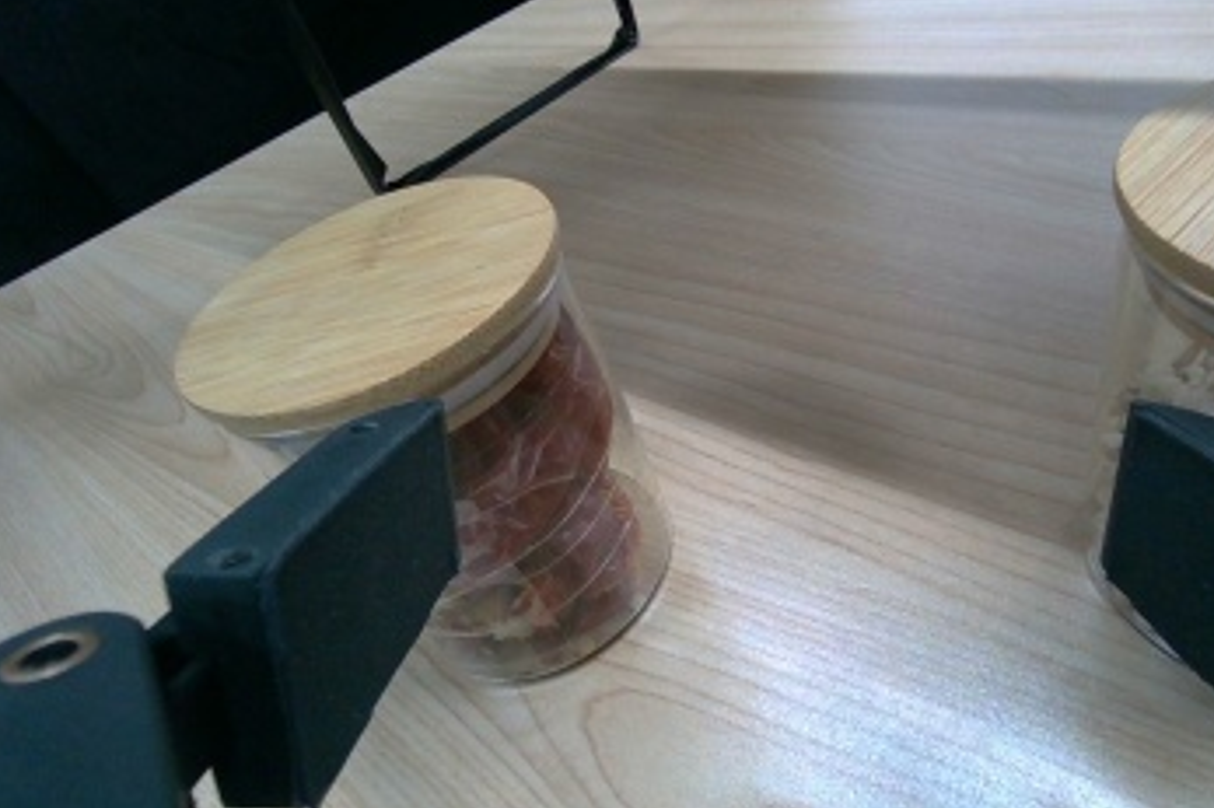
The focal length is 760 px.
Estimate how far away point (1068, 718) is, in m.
0.132
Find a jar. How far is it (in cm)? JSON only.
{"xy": [407, 306], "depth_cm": 12.1}
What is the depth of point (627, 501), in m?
0.157
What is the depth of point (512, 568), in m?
0.140
